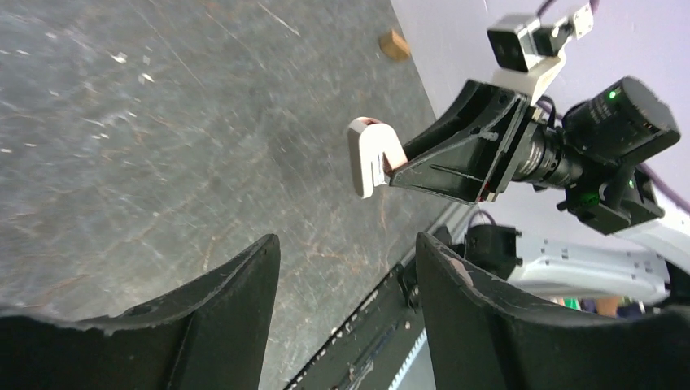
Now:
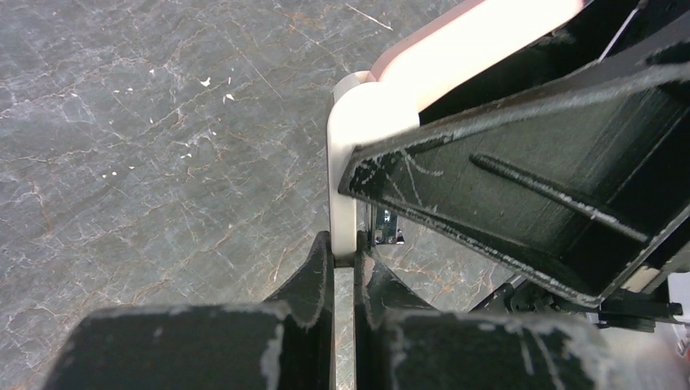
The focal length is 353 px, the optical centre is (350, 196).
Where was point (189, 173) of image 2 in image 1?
[105, 156]
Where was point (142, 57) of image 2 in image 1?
[37, 17]
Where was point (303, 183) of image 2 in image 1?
[227, 171]
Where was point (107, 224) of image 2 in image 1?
[1, 211]
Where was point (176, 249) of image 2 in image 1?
[94, 239]
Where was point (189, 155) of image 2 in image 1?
[104, 136]
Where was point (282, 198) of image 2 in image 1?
[208, 186]
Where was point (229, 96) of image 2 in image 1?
[147, 76]
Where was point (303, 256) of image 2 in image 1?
[231, 244]
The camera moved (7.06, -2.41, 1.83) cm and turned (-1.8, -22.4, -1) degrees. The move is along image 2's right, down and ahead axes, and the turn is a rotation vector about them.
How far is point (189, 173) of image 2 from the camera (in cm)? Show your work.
Same point in image 1: (105, 156)
Lens distortion: small
Without the rotation = (105, 156) rotated by (1.8, 22.4, 1) degrees = (273, 149)
Disparity in x = 273 - 189 = 84 px
Pixels from centre = 273 - 350 = -77 px
Depth = (focal length × move right - pixels from centre × move ahead) / disparity = (353 × 7.06 - (-77) × 1.83) / 84 = (2492.18 - (-140.91)) / 84 = 2633.09 / 84 = 31.3 cm
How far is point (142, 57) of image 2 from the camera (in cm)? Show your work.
Same point in image 1: (37, 17)
Lens distortion: small
Without the rotation = (37, 17) rotated by (1.8, 22.4, 1) degrees = (227, 39)
Disparity in x = 227 - 142 = 85 px
Pixels from centre = 227 - 350 = -123 px
Depth = (focal length × move right - pixels from centre × move ahead) / disparity = (353 × 7.06 - (-123) × 1.83) / 85 = (2492.18 - (-225.09)) / 85 = 2717.27 / 85 = 32.0 cm
